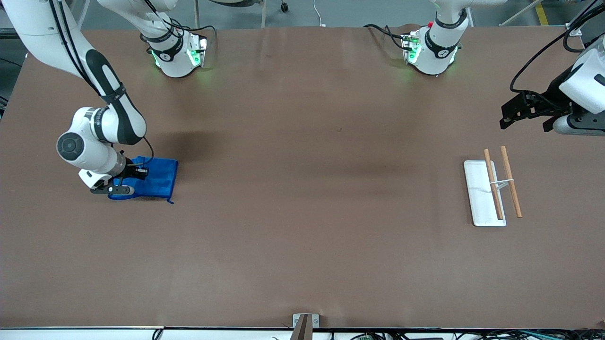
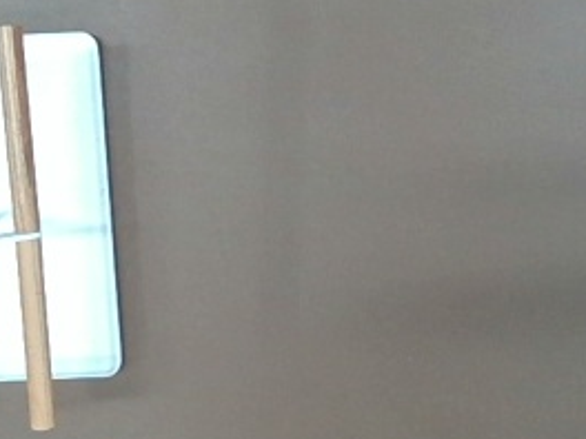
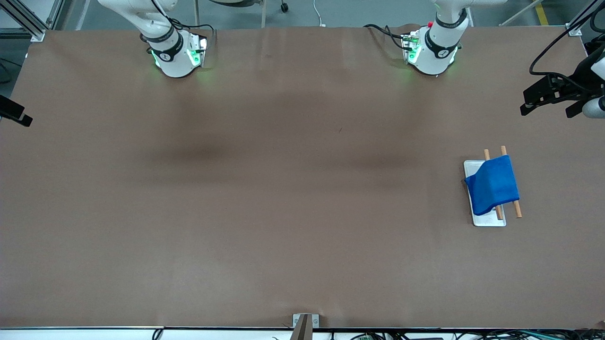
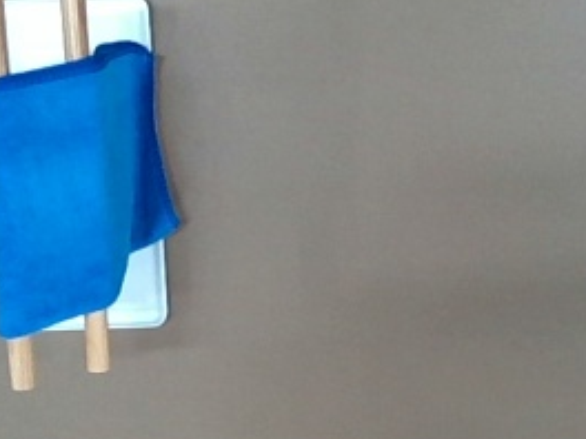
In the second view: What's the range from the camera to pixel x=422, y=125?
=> 59.6 centimetres
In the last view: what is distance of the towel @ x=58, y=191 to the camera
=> 50.3 centimetres
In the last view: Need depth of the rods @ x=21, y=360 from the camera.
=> 51.3 centimetres
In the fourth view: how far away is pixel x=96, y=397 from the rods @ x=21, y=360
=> 14.7 centimetres
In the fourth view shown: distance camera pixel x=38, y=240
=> 50.1 centimetres
